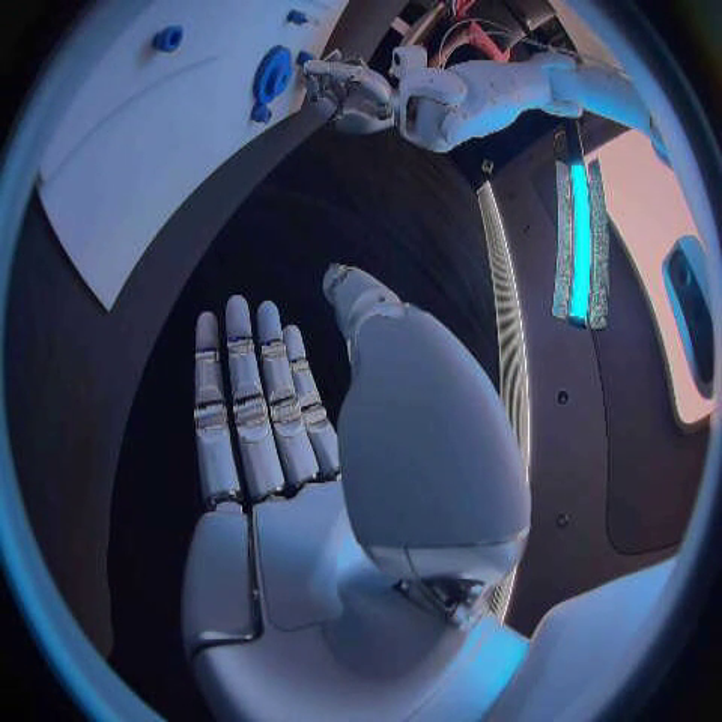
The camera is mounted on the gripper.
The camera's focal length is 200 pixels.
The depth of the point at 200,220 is 0.196m.
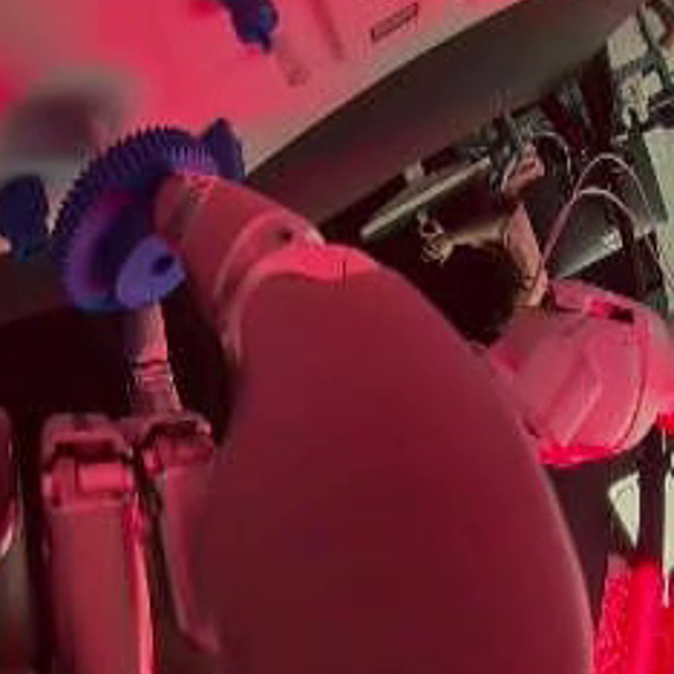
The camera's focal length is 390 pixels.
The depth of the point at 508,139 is 1.214m.
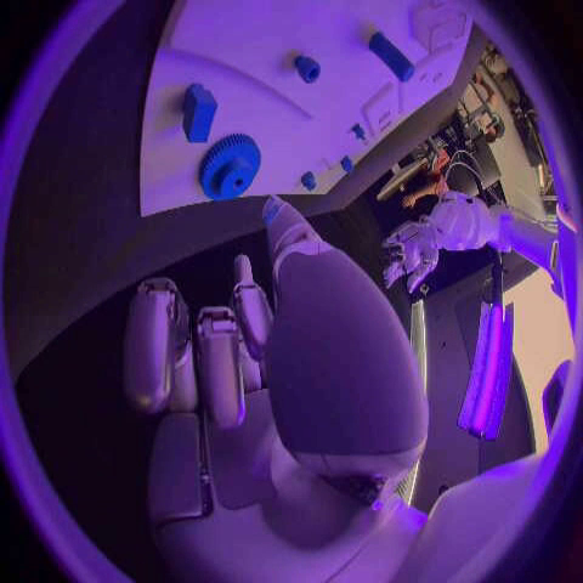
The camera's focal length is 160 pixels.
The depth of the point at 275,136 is 0.139m.
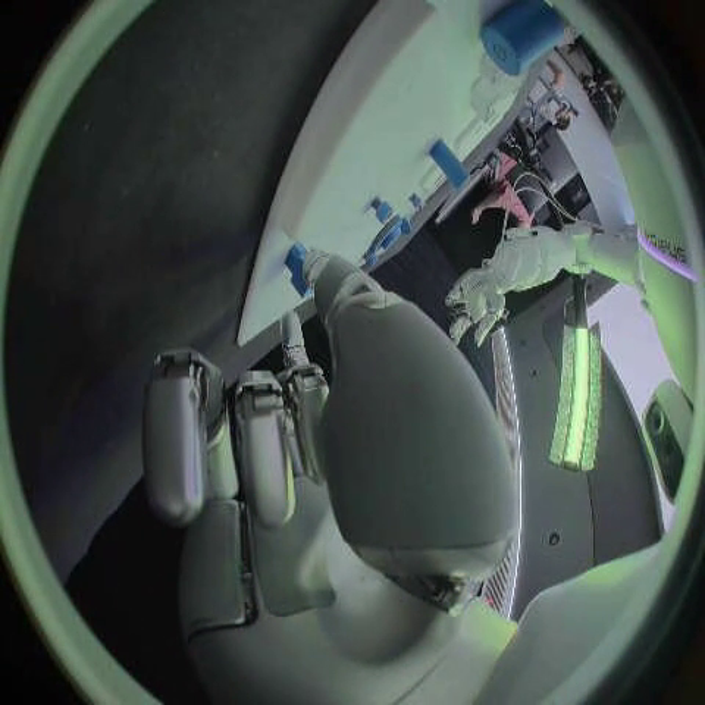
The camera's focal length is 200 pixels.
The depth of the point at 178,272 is 0.065m.
